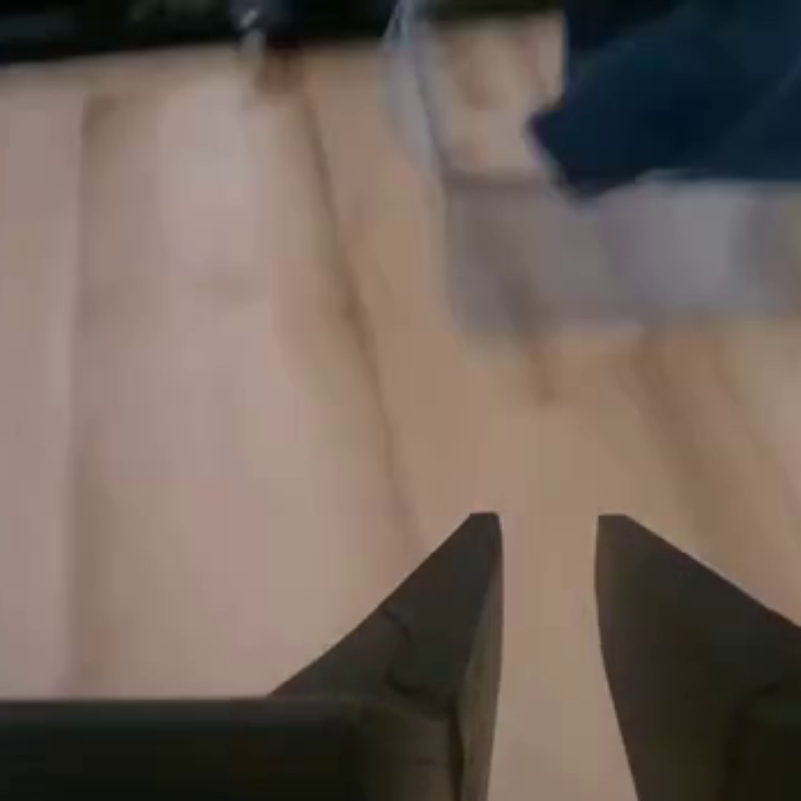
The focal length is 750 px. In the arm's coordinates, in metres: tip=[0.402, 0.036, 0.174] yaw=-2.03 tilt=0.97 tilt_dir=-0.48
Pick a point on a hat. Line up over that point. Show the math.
Hat: pixel (726, 90)
Spot straight below the gripper: (498, 774)
Offset right in the picture ≈ 0.081 m
Offset up in the picture ≈ 0.216 m
Picture right, in the arm's axes = (cos(yaw), sin(yaw)) = (cos(-2.03), sin(-2.03)) = (-0.443, -0.896)
Picture up, in the arm's axes = (-sin(yaw), cos(yaw)) = (0.896, -0.443)
Move = offset right × picture right + offset up × picture up = 0.081 × (-0.443, -0.896) + 0.216 × (0.896, -0.443) = (0.158, -0.168) m
New position = tip + move = (0.402, 0.036) + (0.158, -0.168) = (0.560, -0.132) m
Length of the move = √(0.158² + (-0.168)²) = 0.231 m
Lined up already (within 0.02 m)? 0.231 ≥ 0.02, so no
